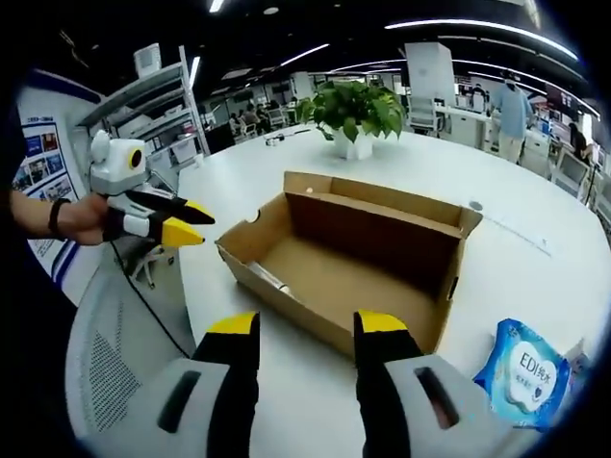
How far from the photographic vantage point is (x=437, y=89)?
129.36 inches

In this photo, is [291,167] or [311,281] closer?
[311,281]

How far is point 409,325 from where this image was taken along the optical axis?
0.203 metres

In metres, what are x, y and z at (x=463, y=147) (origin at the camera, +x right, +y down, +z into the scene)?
(0.725, -0.370, 0.667)

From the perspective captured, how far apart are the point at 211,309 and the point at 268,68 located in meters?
6.945

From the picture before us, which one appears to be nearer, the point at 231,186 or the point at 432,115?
the point at 231,186

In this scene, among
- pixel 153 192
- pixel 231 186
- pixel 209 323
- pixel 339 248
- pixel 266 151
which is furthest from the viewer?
pixel 266 151

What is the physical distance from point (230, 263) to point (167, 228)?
0.383ft

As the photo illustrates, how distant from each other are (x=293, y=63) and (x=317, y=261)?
695.8 cm

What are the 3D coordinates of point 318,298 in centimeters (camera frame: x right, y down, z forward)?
(1.7, 9.6, 26.8)

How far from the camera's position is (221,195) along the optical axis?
650 mm

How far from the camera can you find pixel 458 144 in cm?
70.4

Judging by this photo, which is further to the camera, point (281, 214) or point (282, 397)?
point (281, 214)

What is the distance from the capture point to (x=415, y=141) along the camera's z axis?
779mm

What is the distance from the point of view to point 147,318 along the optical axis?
8.06 inches

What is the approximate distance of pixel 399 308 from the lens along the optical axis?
0.226 meters

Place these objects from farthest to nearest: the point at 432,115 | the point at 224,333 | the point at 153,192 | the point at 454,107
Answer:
the point at 454,107 → the point at 432,115 → the point at 153,192 → the point at 224,333

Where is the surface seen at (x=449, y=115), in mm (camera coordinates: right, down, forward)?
(2286, -1778, 2230)

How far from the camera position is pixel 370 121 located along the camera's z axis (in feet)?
1.772

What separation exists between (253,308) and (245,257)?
8.6cm

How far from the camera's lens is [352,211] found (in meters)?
0.280

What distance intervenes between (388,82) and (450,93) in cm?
191.6

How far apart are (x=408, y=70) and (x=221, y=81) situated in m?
5.433
